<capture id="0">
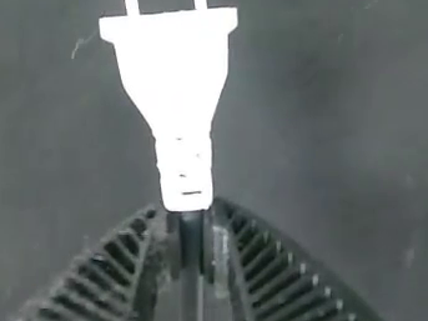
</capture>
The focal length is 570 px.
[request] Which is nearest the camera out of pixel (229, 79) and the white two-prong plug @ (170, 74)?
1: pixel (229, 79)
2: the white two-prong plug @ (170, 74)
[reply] 2
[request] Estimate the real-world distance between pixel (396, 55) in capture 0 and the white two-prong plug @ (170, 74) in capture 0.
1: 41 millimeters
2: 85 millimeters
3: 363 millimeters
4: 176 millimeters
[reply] 2
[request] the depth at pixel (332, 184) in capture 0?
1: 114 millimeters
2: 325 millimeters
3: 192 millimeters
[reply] 3
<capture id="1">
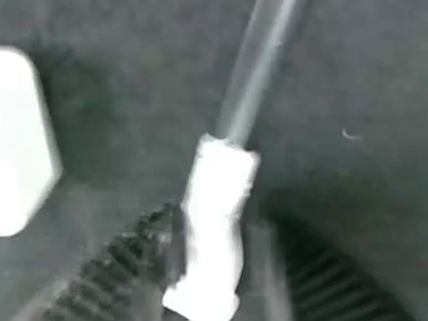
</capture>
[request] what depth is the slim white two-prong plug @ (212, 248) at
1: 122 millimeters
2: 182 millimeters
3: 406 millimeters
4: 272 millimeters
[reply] 1
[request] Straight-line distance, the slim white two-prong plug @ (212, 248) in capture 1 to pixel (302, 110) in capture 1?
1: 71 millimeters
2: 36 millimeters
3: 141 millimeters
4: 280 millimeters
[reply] 2
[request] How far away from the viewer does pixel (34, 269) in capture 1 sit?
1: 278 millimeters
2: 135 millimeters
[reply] 2
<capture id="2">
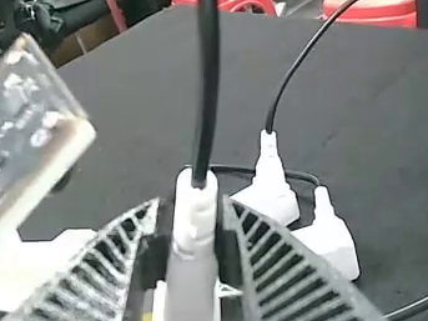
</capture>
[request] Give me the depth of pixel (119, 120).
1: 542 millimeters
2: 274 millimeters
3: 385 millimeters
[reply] 1
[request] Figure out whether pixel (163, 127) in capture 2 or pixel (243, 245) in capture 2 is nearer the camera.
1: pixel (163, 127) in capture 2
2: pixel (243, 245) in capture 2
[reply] 2
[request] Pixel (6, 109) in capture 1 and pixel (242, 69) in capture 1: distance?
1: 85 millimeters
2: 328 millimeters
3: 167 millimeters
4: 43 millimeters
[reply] 4
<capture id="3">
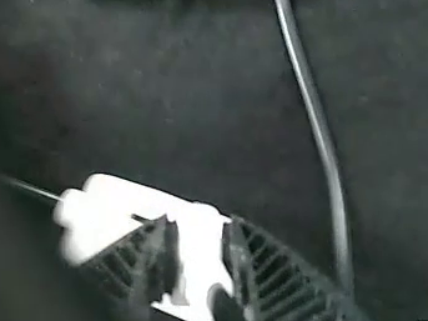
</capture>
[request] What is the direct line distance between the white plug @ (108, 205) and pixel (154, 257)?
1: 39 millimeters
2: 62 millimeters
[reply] 2
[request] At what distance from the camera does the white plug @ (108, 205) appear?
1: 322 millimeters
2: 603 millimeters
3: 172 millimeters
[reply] 3
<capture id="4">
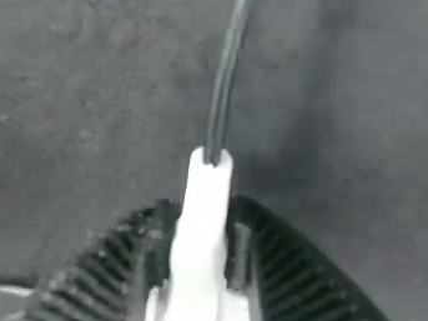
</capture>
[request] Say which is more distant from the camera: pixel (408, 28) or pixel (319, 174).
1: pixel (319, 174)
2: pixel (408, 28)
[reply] 1
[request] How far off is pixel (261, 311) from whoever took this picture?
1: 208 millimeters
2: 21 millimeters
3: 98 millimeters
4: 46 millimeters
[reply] 3
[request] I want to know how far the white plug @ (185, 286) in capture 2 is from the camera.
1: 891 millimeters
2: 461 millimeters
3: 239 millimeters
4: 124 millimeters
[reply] 4
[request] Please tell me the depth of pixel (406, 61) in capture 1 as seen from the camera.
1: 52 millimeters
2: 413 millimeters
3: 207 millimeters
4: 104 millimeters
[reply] 4
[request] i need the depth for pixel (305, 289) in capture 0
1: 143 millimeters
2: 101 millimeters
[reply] 2
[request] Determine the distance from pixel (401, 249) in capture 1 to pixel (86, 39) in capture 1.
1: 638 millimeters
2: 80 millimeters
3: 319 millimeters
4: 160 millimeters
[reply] 2
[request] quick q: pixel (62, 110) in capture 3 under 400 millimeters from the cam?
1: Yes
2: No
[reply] 1
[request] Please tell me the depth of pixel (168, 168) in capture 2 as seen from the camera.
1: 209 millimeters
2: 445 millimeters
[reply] 2
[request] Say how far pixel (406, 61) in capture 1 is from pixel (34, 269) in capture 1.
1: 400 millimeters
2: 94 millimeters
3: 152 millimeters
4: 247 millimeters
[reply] 2
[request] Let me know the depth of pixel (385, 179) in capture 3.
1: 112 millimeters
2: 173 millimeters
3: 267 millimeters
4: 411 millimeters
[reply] 2
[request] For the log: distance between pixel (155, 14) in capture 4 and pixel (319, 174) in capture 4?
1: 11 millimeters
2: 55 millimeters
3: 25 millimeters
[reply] 2
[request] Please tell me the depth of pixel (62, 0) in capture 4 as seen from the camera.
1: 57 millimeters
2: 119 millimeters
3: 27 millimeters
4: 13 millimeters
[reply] 2
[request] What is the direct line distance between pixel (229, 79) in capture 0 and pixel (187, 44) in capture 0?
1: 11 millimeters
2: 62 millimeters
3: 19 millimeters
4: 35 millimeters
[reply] 2
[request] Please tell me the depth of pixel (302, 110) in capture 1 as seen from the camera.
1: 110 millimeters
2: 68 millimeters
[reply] 1
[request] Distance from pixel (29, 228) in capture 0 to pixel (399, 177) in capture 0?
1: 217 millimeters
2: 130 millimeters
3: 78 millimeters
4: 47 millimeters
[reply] 2
